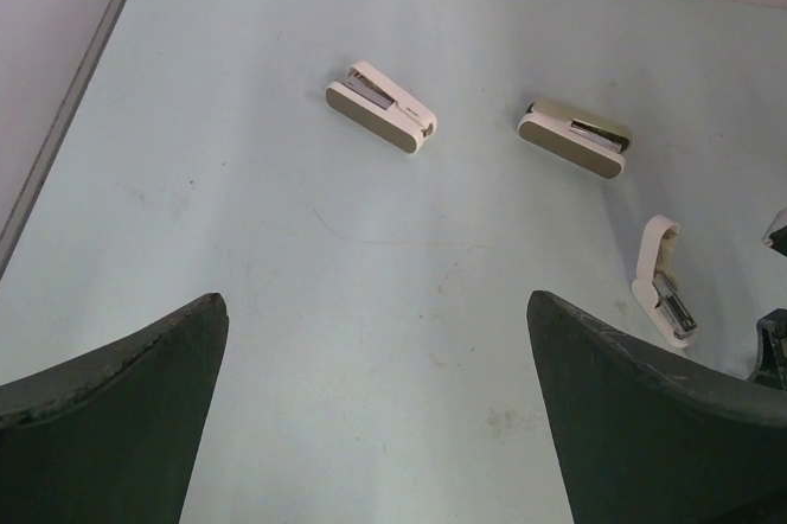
(1) Is the small white stub stapler @ x=365, y=96 still farther away than 47cm along the line the tool tip is pointing? Yes or no?
Solution: No.
(2) Should the jaws be shifted right to match up with the small white stub stapler @ x=365, y=96? Yes or no?
Solution: No.
